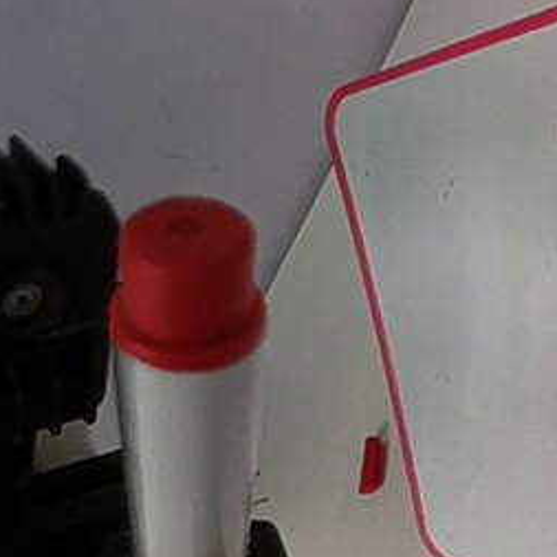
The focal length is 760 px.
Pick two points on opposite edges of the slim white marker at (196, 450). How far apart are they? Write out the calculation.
Actual size ≈ 1.1 cm
Edge pixels: (124, 450), (256, 450)
Apparent size = 256 - 124 = 132 px
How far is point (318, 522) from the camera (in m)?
0.516
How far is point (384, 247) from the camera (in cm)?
37.8
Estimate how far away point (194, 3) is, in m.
0.760
